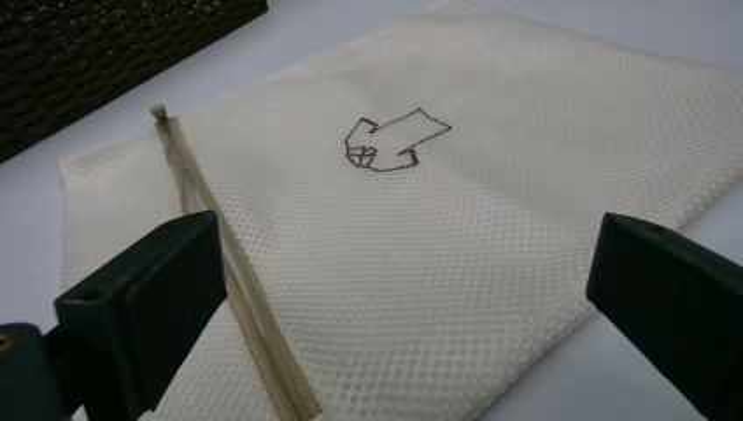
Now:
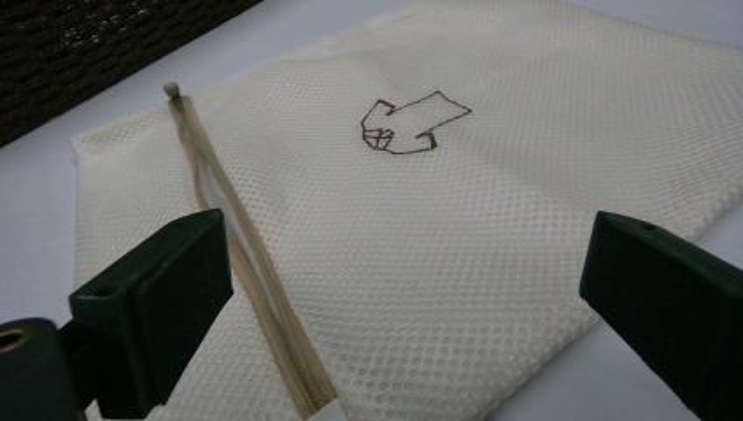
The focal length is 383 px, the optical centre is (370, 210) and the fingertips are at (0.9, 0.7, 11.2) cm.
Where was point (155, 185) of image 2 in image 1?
[142, 206]
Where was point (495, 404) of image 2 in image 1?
[475, 414]
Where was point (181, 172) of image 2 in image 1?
[168, 193]
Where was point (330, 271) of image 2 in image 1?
[314, 287]
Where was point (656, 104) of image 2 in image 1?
[625, 118]
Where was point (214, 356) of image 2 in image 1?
[201, 376]
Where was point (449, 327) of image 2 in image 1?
[430, 340]
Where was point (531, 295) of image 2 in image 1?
[509, 306]
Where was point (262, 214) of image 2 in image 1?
[248, 234]
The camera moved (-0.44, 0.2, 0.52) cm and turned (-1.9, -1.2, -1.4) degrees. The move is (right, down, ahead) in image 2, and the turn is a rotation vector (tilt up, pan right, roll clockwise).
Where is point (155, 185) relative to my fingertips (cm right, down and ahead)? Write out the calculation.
Match in image 1: (142, 206)
Lens distortion: small
Without the rotation = (142, 206) rotated by (1.9, 1.2, 1.4) degrees = (153, 188)
Shift in y = 188 - 185 = 3 px, too small to triangulate
Estimated depth: about 22.8 cm
Right of the camera: about -13.0 cm
Down from the camera: about -1.5 cm
From the fingertips = (right, down, depth) - fingertips = (-13.0, -1.5, 22.8) - (0.9, 0.7, 11.2) = (-13.9, -2.2, 11.6) cm
Would the fingertips close on that exact spot? no
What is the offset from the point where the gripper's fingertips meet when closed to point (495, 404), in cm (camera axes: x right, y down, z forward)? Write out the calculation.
Match in image 1: (475, 414)
Lens distortion: small
Without the rotation = (475, 414) rotated by (1.9, 1.2, 1.4) degrees = (477, 402)
Shift in x = 477 - 495 = -18 px
Pixels from centre = 477 - 370 = 107 px
Depth = (focal length * move right - pixels from centre * move ahead) / shift = (383 * (-0.44) - 107 * 0.52) / (-18) = (-168.52 - 55.64) / (-18) = -224.16 / (-18) = 12.5 cm
Right of the camera = (x - centre x) * depth / focal length = (495 - 370) * 12.5 / 383 = 4.1 cm
Down from the camera = (y - centre y) * depth / focal length = (404 - 210) * 12.5 / 383 = 6.3 cm
From the fingertips = (right, down, depth) - fingertips = (4.1, 6.3, 12.5) - (0.9, 0.7, 11.2) = (3.2, 5.6, 1.3) cm
Would the fingertips close on that exact spot? no
